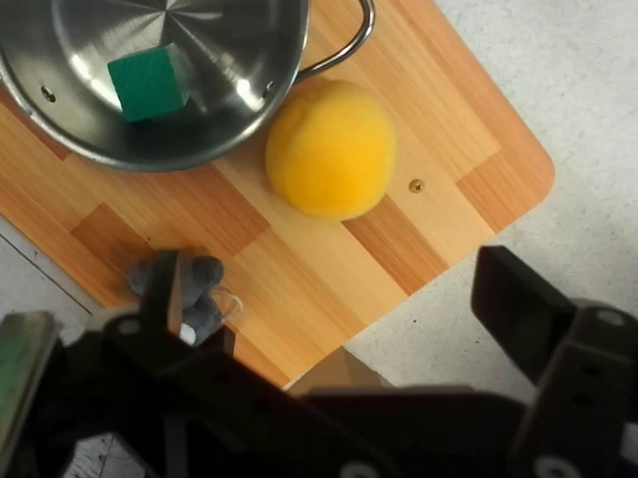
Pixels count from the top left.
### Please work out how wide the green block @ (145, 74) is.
Looks like 31mm.

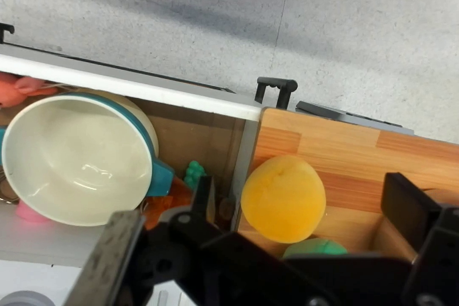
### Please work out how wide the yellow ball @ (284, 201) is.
Looks like 60mm.

